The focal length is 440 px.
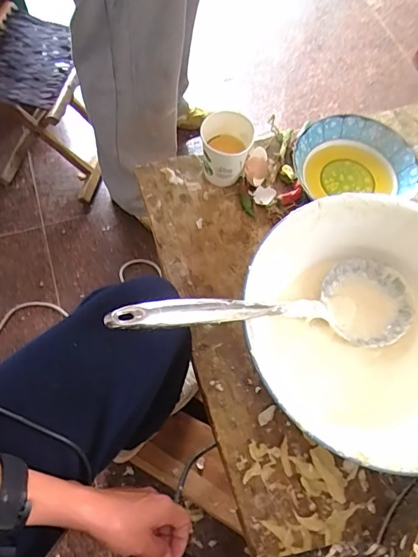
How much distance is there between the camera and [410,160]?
0.624 meters

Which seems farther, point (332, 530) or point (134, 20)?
point (134, 20)

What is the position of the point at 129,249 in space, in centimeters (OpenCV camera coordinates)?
(-20.3, -7.3, 111.8)

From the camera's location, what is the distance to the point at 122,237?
112.6 centimetres

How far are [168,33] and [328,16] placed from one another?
1.207 meters

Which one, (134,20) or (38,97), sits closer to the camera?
(134,20)

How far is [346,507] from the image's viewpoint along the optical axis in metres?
0.463

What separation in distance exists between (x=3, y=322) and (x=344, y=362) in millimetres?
786

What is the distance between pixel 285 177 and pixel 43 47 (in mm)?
752

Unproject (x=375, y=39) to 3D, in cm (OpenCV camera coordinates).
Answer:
(60.0, -86.2, 158.8)

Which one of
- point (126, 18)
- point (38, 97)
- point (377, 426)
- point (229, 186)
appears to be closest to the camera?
point (377, 426)

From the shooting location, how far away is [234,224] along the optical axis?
0.616 metres

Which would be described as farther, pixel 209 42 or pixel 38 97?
pixel 209 42

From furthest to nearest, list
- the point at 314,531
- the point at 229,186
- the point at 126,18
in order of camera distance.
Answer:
the point at 126,18
the point at 229,186
the point at 314,531

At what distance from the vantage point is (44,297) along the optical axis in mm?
1038

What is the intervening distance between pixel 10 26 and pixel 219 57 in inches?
22.82

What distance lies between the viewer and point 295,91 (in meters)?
1.441

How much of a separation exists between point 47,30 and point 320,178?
2.692ft

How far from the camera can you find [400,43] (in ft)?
5.185

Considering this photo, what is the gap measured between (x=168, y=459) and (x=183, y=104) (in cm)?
95.0

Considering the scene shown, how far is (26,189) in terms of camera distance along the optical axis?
116.4 centimetres

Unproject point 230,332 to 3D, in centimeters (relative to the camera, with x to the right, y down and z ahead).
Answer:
(2.6, 6.7, 54.1)

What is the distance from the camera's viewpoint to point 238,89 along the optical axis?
1.494m
